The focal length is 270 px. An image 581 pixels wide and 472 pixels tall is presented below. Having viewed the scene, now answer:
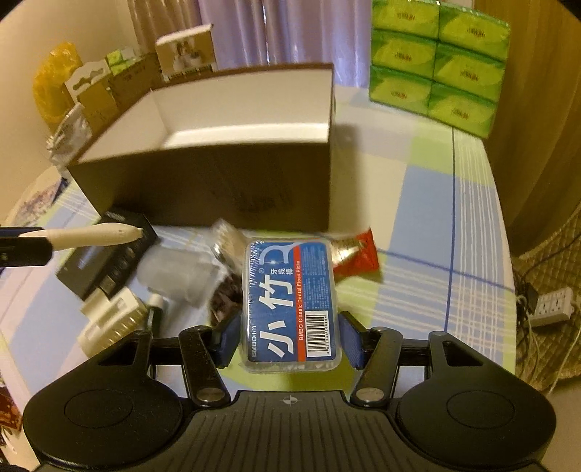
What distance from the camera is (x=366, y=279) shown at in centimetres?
26.3

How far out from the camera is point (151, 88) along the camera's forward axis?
0.396 metres

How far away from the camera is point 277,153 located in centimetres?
22.0

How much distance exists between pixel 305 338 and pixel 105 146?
0.408 metres

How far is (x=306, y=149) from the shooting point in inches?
8.37

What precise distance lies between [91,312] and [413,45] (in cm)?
63.4

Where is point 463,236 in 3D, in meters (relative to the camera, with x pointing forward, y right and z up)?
(0.280, 0.210, 0.018)

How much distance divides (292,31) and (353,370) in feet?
5.032

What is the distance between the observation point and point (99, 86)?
2.721 ft

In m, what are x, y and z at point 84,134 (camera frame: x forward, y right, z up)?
(0.896, -0.942, 0.538)

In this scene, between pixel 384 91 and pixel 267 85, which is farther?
pixel 384 91

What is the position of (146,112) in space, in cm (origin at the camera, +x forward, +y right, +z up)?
(40.4, -26.6, 25.7)

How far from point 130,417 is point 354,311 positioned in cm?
22.3

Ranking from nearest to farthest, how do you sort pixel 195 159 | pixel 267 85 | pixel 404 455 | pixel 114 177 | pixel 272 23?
1. pixel 404 455
2. pixel 195 159
3. pixel 114 177
4. pixel 267 85
5. pixel 272 23

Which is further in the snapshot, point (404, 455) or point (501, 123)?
point (501, 123)

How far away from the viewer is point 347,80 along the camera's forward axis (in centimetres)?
123.9

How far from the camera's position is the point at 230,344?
10.8 centimetres

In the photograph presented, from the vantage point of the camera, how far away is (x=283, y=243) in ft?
0.513

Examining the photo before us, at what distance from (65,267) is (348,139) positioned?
45.0cm

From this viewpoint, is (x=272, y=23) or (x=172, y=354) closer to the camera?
(x=172, y=354)

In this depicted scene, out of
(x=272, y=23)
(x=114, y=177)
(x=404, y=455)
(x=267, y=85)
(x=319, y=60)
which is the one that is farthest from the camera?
(x=319, y=60)

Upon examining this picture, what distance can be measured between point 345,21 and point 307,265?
56.21 inches

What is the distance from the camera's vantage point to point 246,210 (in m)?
0.288
